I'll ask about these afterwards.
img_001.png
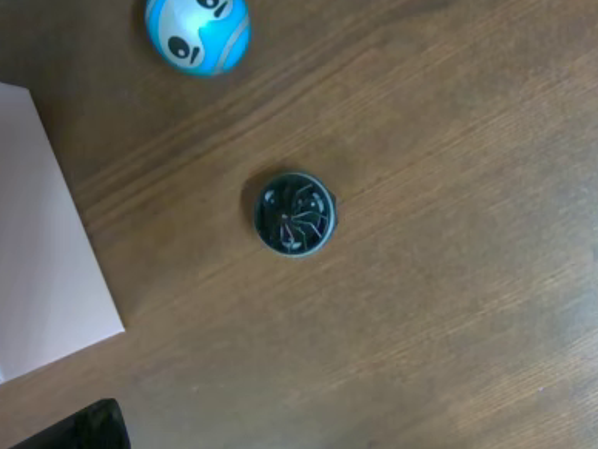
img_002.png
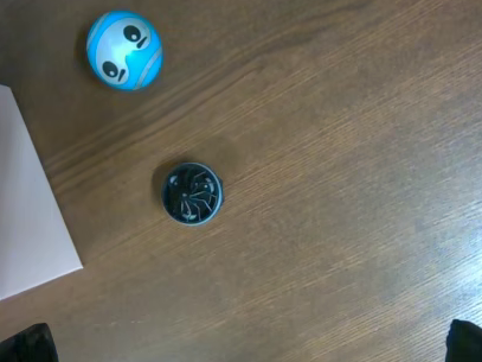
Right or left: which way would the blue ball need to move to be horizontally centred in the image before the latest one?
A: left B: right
B
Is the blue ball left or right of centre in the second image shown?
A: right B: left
B
